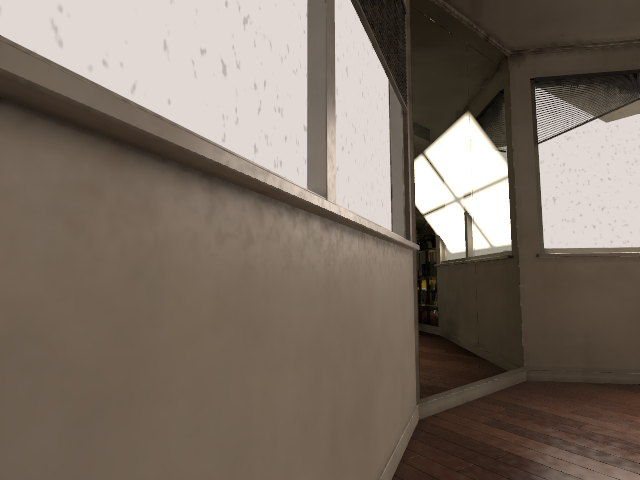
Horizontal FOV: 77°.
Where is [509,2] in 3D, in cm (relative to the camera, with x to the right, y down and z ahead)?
(143.5, -179.9, 305.0)

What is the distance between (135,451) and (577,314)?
3806 millimetres

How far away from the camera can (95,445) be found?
0.460m

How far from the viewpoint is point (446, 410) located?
8.768 feet

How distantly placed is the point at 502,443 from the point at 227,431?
1.981m

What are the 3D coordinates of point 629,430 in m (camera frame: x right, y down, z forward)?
(1.776, 1.093, 2.312)

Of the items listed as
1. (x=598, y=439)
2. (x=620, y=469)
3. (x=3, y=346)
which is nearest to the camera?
(x=3, y=346)

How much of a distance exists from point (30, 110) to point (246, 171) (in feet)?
1.073

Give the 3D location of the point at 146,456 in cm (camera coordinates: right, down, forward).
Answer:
(-22.7, 28.4, 52.8)

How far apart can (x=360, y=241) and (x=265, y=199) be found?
706 millimetres

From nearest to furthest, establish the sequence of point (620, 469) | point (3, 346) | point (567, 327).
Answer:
point (3, 346) → point (620, 469) → point (567, 327)

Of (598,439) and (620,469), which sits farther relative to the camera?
(598,439)

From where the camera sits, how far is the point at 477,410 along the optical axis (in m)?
2.670

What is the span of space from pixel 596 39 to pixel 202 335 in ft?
14.226

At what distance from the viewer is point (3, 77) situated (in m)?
0.346

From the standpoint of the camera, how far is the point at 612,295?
11.133ft

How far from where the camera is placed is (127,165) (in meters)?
0.518

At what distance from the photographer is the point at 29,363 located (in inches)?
15.65

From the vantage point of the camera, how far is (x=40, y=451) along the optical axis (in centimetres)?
40.4

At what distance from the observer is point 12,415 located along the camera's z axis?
381mm

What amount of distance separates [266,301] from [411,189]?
78.39 inches

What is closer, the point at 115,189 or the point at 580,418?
the point at 115,189

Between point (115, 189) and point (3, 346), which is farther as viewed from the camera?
point (115, 189)
